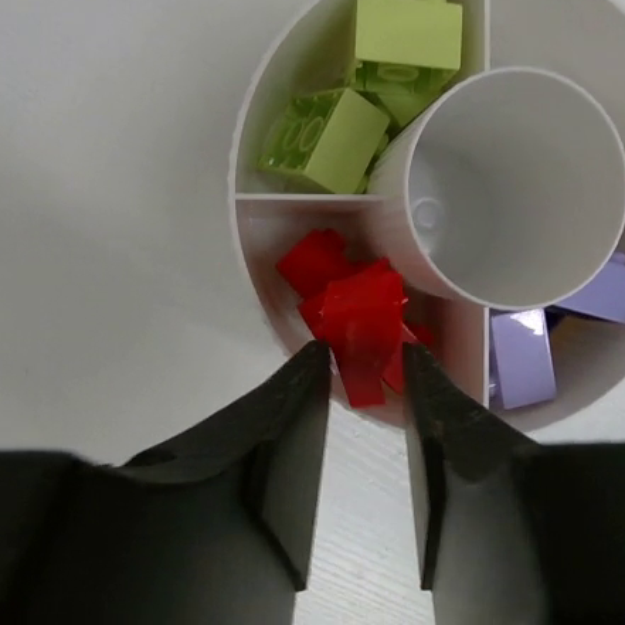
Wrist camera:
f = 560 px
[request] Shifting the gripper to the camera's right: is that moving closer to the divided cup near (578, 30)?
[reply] yes
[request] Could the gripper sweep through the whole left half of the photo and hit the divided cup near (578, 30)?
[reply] no
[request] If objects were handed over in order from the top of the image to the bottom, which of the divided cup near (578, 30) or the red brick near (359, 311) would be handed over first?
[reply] the divided cup
